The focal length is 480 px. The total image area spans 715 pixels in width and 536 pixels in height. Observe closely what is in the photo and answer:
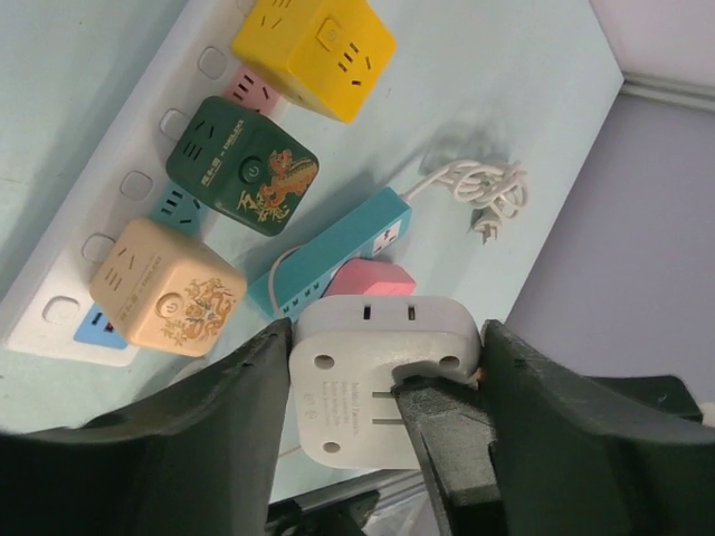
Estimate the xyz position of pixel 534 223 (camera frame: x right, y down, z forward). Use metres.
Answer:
(0.276, -0.069, 0.729)

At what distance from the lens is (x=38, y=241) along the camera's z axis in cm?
29.3

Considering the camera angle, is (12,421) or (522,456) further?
(12,421)

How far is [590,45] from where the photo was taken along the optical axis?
62.0 cm

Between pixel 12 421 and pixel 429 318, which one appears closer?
pixel 429 318

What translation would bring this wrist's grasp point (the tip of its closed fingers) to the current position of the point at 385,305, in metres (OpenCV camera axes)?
(-0.001, -0.008, -0.010)

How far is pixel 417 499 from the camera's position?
0.881 meters

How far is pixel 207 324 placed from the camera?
0.935 ft

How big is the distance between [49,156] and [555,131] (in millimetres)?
600

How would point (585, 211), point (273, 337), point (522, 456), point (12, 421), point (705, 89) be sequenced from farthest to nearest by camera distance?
point (585, 211), point (705, 89), point (12, 421), point (273, 337), point (522, 456)

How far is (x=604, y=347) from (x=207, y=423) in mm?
803

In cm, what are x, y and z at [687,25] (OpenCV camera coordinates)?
(39.4, -29.1, 54.2)

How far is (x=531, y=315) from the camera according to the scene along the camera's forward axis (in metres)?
0.835

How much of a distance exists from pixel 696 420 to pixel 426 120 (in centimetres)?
36.8

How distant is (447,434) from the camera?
0.481 ft

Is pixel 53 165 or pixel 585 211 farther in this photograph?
pixel 585 211

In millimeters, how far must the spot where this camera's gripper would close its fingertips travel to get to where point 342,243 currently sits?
260

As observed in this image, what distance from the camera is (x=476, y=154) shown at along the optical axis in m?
0.551

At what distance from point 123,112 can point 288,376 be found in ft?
0.722

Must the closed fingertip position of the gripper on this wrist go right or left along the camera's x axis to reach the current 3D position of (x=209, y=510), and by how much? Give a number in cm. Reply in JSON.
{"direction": "left", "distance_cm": 3.3}

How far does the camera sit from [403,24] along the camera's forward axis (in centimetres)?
39.9

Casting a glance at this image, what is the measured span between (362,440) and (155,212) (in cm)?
21.0

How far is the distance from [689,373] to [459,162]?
1.649 feet

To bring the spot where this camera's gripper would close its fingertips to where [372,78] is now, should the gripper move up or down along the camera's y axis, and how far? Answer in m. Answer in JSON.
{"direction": "up", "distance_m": 0.133}

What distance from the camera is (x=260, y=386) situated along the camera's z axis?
106 mm

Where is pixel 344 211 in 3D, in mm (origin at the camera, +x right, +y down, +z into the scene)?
(-11, -52, 448)

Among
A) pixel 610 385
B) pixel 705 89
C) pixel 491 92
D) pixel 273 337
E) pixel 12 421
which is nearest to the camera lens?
pixel 273 337
